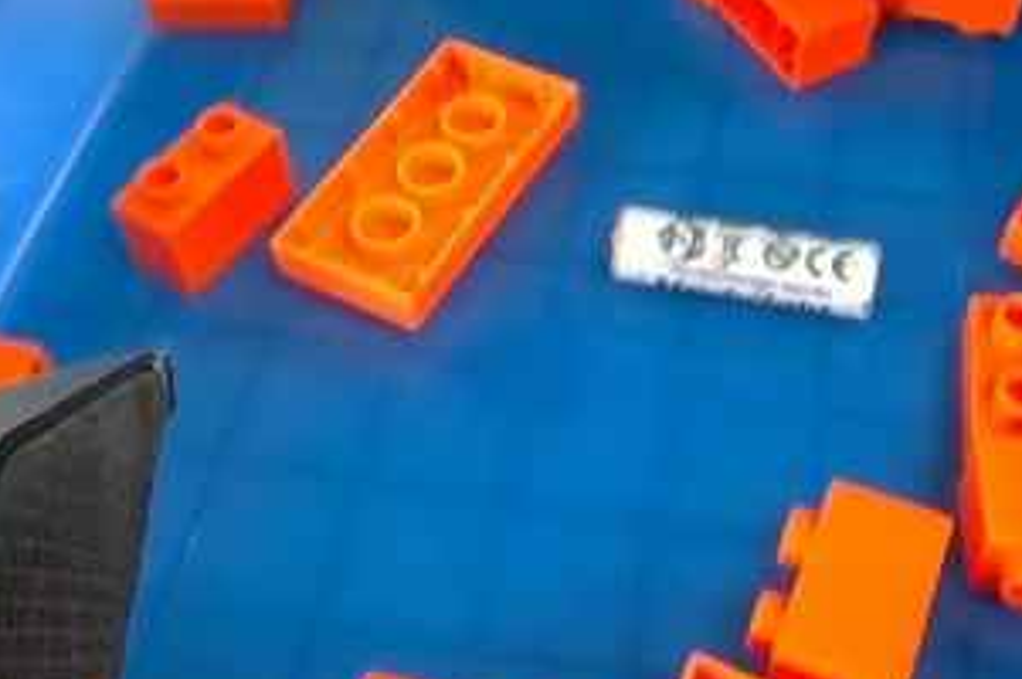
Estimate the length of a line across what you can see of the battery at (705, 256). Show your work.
Actual size ≈ 4.5 cm
Edge pixels: (611, 241), (872, 283)
Apparent size = √((872 - 611)² + (283 - 241)²) = 264 px
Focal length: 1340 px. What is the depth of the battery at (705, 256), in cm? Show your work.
Depth = focal length × actual size / apparent size = 1340 × 4.5 / 264 = 22.8 cm
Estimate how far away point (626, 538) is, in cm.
21.1
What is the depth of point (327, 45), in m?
0.286
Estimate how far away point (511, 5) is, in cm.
29.1
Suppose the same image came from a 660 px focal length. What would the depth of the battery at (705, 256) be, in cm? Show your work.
Depth = focal length × actual size / apparent size = 660 × 4.5 / 264 = 11.2 cm
